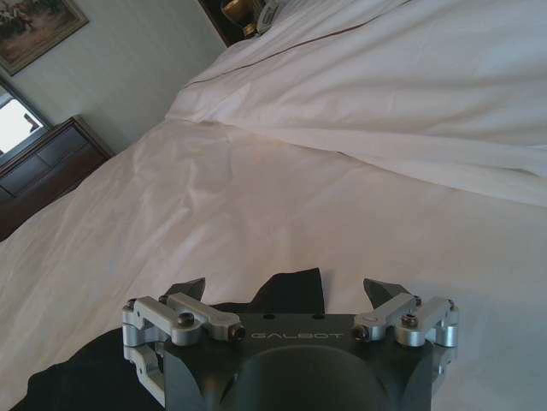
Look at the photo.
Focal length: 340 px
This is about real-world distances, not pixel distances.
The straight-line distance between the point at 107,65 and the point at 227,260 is three hundred thirty centimetres.
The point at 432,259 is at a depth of twenty-three centimetres.
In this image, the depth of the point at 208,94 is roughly eighty-six centimetres.
